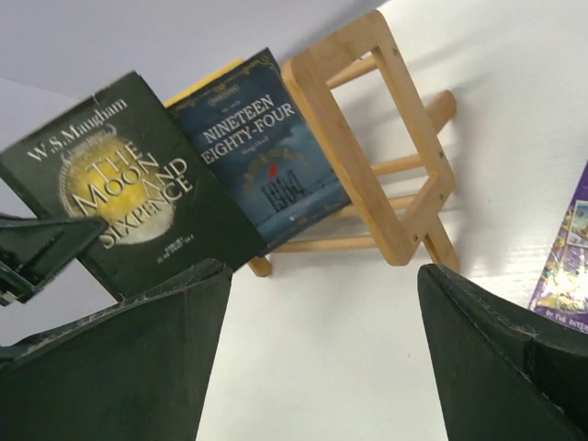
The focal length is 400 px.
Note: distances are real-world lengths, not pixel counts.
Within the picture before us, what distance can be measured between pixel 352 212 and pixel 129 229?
0.258 metres

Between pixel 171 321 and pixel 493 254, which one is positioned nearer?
pixel 171 321

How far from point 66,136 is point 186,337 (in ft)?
1.132

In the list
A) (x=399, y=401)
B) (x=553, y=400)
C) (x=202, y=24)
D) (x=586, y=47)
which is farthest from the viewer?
(x=202, y=24)

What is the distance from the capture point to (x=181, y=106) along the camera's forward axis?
44.6 centimetres

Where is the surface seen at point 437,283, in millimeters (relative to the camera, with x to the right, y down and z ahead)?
(45, 20, 120)

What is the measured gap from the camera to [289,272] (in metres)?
0.640

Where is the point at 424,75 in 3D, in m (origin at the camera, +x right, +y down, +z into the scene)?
(0.166, -0.183, 0.487)

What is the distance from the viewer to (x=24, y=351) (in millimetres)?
62

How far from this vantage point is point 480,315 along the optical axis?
0.088 meters

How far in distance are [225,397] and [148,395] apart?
70.8 centimetres

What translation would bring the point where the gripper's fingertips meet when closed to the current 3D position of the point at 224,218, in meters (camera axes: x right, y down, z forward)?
(-0.080, -0.020, 0.259)

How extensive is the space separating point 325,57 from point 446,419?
0.275 m

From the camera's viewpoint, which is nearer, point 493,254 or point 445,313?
point 445,313

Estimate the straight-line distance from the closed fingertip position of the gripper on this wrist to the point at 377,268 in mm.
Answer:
370

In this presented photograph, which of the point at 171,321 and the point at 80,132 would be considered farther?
the point at 80,132

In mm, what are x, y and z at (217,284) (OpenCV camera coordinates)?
(-26, 22, 137)

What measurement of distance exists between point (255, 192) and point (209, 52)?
375mm

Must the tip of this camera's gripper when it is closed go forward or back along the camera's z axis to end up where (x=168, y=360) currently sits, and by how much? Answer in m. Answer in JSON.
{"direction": "back", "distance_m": 0.052}

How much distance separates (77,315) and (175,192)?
578 millimetres

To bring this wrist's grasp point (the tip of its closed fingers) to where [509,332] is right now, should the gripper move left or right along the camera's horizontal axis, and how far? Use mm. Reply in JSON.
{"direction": "right", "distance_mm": 32}

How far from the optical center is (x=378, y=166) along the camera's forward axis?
1.567ft

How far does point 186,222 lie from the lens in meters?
0.402

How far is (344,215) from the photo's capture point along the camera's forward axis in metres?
0.511

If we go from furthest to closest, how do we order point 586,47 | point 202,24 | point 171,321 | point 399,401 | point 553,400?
point 202,24
point 399,401
point 586,47
point 171,321
point 553,400

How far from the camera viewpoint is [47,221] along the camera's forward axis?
0.377 meters

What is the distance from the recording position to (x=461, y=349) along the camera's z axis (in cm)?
9.9
